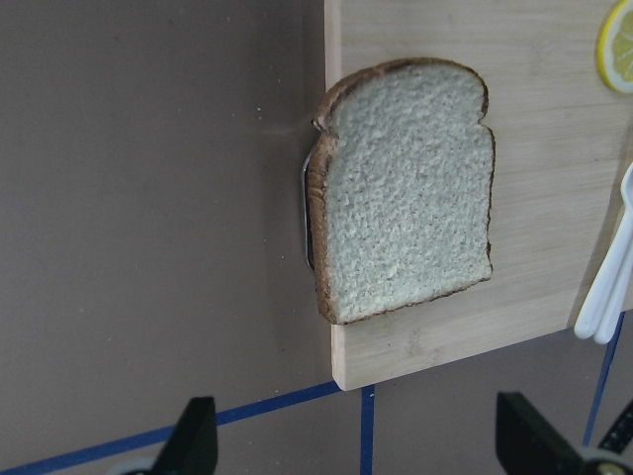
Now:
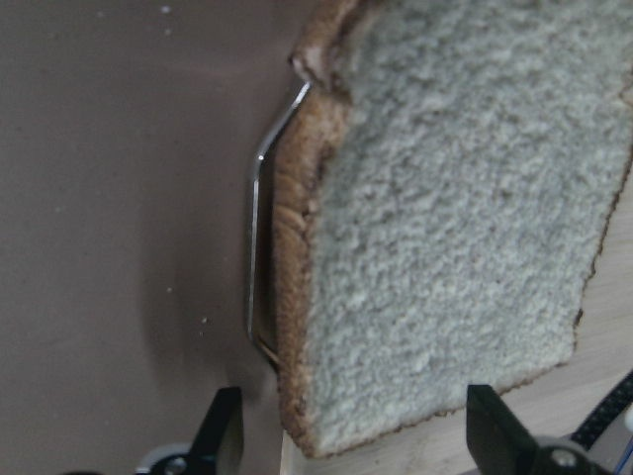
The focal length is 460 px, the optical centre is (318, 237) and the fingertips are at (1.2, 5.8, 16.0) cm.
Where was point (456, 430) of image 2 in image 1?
[439, 328]
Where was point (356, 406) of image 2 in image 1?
[358, 296]
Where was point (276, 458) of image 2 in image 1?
[328, 335]
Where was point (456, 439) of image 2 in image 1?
[440, 334]
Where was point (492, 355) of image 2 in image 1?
[436, 270]
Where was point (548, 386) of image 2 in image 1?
[496, 301]
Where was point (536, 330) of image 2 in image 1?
[462, 255]
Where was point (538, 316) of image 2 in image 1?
[461, 246]
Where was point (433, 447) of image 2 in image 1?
[425, 338]
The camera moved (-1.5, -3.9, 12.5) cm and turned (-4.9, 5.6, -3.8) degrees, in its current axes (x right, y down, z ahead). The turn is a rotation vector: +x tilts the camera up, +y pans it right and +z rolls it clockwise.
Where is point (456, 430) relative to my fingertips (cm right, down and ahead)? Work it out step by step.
Match in image 1: (439, 328)
Lens distortion: small
Without the rotation = (439, 328) rotated by (4.9, -5.6, 3.8) degrees = (386, 292)
Disparity in y = 292 − 430 = -138 px
Pixels from centre = 292 − 237 = 55 px
Depth = (focal length × move down − pixels from centre × move ahead) / disparity = (460 × (-3.9) − 55 × 12.5) / (-138) = (-1794 − 687.5) / (-138) = -2481.5 / (-138) = 18.0 cm
Right of the camera = (x − centre x) × depth / focal length = (456 − 318) × 18.0 / 460 = 5.4 cm
Down from the camera = (y − centre y) × depth / focal length = (430 − 237) × 18.0 / 460 = 7.6 cm
From the fingertips = (right, down, depth) − fingertips = (5.4, 7.6, 18.0) − (1.2, 5.8, 16.0) = (4.2, 1.8, 2.0) cm
Between the fingers? no
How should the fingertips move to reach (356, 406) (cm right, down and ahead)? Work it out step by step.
Match in image 1: (358, 296)
Lens distortion: small
Without the rotation = (358, 296) rotated by (4.9, -5.6, 3.8) degrees = (310, 257)
Disparity in y = 257 − 406 = -149 px
Pixels from centre = 257 − 237 = 20 px
Depth = (focal length × move down − pixels from centre × move ahead) / disparity = (460 × (-3.9) − 20 × 12.5) / (-149) = (-1794 − 250) / (-149) = -2044 / (-149) = 13.7 cm
Right of the camera = (x − centre x) × depth / focal length = (356 − 318) × 13.7 / 460 = 1.1 cm
Down from the camera = (y − centre y) × depth / focal length = (406 − 237) × 13.7 / 460 = 5.0 cm
From the fingertips = (right, down, depth) − fingertips = (1.1, 5.0, 13.7) − (1.2, 5.8, 16.0) = (-0.1, -0.8, -2.3) cm
Between the fingers? yes
